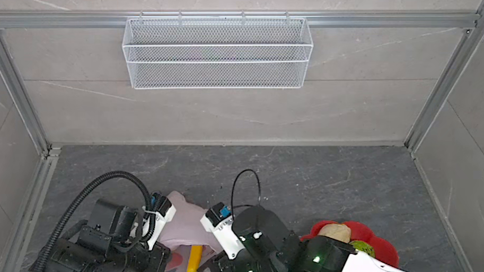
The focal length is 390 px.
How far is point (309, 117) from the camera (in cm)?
118.8
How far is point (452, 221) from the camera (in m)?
1.11
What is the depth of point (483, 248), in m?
0.97
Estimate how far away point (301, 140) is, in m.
1.27
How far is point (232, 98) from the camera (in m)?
1.16
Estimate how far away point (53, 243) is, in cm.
49.6
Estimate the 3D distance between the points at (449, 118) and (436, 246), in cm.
36.5
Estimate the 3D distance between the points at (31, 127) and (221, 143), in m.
0.59
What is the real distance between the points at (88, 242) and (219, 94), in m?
0.69
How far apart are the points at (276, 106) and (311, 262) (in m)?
0.72
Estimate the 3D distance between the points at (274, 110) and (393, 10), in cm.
39.6
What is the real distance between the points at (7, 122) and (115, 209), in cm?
69.4
